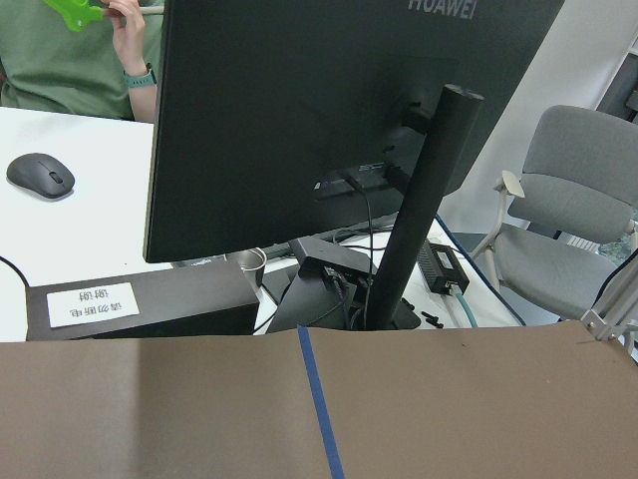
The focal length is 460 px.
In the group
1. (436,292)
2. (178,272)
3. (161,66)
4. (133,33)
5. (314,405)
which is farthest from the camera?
(133,33)

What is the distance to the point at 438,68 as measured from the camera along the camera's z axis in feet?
1.607

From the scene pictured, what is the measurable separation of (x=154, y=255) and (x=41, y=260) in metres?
0.258

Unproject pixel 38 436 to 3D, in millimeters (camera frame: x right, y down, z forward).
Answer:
(-195, 137, 317)

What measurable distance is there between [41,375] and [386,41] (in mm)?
403

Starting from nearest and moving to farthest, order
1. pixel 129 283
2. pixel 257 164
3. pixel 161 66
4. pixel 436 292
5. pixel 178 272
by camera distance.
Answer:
pixel 161 66 < pixel 257 164 < pixel 129 283 < pixel 178 272 < pixel 436 292

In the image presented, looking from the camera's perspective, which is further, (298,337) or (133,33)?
(133,33)

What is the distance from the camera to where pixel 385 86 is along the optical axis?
0.457 m

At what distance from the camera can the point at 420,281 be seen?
743mm

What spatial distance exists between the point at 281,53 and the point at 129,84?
75.4 centimetres

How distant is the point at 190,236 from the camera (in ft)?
1.443

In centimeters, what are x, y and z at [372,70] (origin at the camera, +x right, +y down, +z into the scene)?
(4.9, -15.8, 43.4)

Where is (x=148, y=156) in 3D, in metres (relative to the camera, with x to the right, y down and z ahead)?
(-0.324, -0.154, 0.868)

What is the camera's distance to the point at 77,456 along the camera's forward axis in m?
0.313

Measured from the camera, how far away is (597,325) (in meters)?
0.554

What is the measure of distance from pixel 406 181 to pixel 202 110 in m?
0.284

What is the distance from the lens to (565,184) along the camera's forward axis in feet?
5.425

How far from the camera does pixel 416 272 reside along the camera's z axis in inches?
29.91

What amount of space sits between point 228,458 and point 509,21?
21.13 inches

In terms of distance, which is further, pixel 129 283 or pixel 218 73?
pixel 129 283

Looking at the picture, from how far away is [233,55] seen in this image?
34.6 centimetres

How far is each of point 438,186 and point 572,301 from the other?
44.30 inches

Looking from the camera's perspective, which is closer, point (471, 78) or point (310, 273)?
point (471, 78)
